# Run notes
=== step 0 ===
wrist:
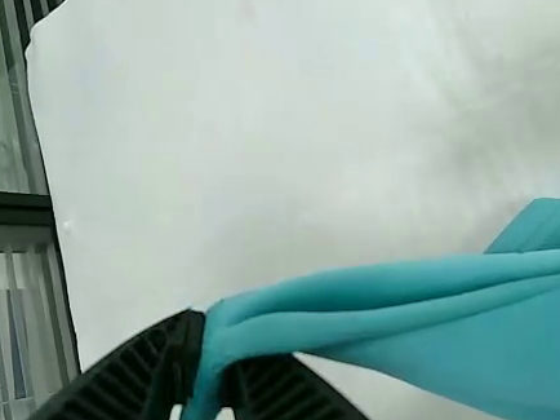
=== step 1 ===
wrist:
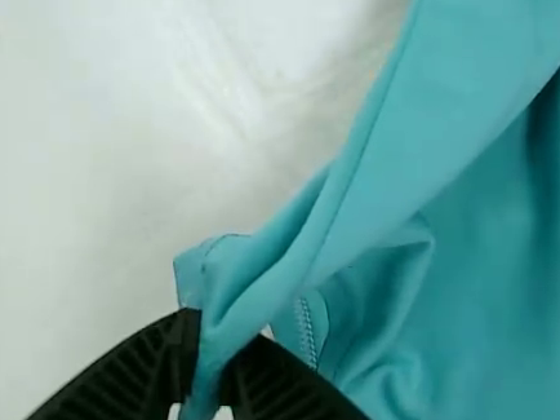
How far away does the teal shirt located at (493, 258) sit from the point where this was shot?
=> 199 mm
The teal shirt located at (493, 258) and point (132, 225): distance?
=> 167 mm
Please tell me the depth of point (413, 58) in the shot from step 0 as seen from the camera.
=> 334 mm
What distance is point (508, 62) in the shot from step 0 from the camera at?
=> 302 mm
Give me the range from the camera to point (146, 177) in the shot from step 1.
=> 278 mm
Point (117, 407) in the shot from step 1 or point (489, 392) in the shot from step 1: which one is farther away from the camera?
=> point (489, 392) in the shot from step 1
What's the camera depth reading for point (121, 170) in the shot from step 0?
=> 501 mm
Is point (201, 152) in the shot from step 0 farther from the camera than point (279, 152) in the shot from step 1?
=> yes
